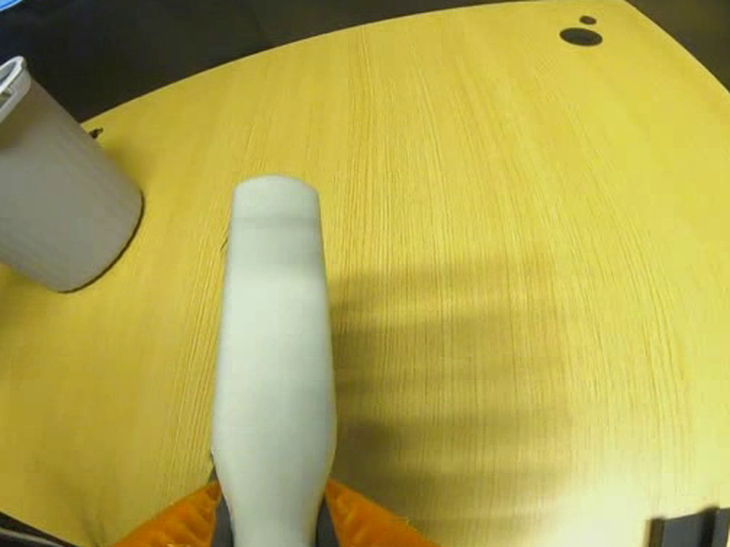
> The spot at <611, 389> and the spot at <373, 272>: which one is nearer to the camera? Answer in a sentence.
Looking at the spot at <611, 389> and the spot at <373, 272>, the camera sits closer to the spot at <611, 389>.
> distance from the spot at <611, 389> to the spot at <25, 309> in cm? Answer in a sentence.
The actual distance between the spot at <611, 389> and the spot at <25, 309> is close to 63.8 cm.
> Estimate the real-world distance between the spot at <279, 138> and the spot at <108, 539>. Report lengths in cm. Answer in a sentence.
The vector from the spot at <279, 138> to the spot at <108, 539> has a length of 49.8 cm.
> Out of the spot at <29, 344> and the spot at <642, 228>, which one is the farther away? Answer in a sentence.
Looking at the spot at <29, 344> and the spot at <642, 228>, the one further back is the spot at <29, 344>.
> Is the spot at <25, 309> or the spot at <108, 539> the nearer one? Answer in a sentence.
In this photo, of the spot at <25, 309> and the spot at <108, 539>, the one closer to the camera is the spot at <108, 539>.
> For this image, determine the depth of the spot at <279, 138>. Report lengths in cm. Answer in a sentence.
The camera is separated from the spot at <279, 138> by 50.5 cm.
